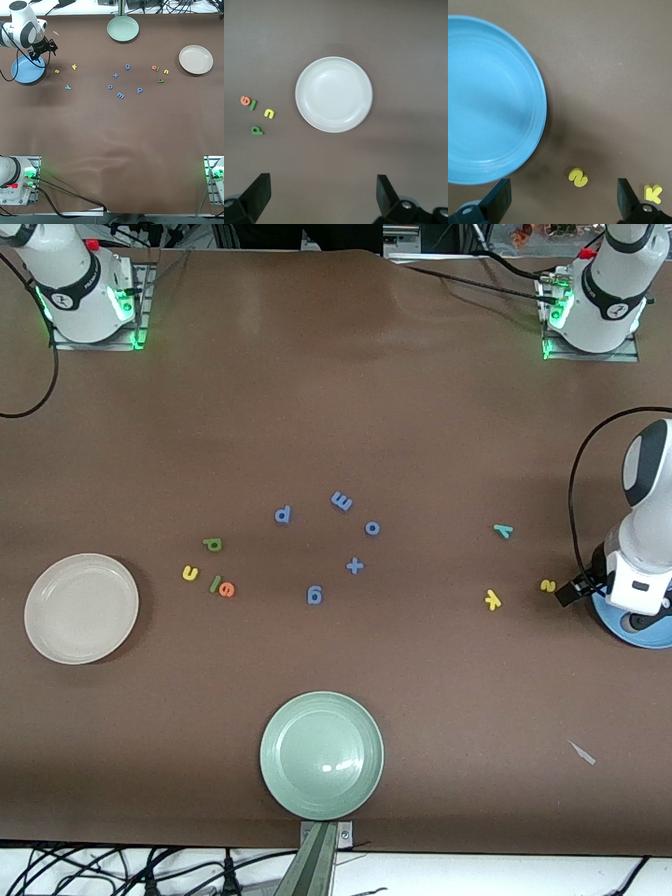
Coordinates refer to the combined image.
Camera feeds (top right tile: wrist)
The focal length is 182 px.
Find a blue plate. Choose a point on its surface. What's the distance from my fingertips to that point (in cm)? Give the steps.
Where the fingertips would meet: pixel (564, 182), depth ≈ 16.4 cm
Blue plate: pixel (476, 98), depth ≈ 23.1 cm
Ahead = object depth - fingertip depth = 23.1 - 16.4 = 6.7 cm
Right of the fingertips ≈ -11.7 cm
Down from the fingertips ≈ -8.3 cm
Distance = sqrt(ahead^2 + right^2 + down^2) = sqrt(6.7^2 + (-11.7)^2 + (-8.3)^2) = 15.8 cm
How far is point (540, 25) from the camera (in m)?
0.226
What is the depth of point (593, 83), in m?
0.234
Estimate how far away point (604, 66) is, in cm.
23.1
